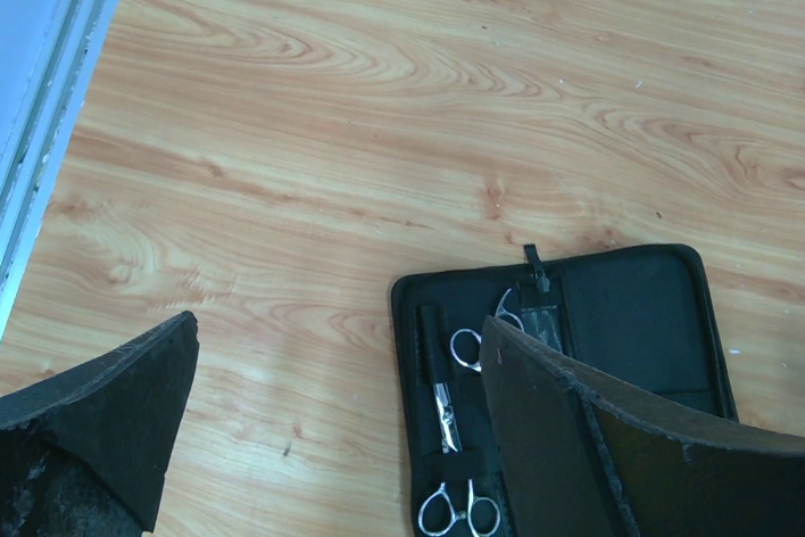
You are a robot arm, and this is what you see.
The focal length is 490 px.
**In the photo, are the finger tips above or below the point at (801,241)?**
Below

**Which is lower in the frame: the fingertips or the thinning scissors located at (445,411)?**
The thinning scissors located at (445,411)

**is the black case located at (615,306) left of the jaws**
No

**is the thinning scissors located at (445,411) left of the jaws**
No

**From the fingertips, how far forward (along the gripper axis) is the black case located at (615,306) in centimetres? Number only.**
11.3

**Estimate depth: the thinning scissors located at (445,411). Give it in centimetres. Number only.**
33.1

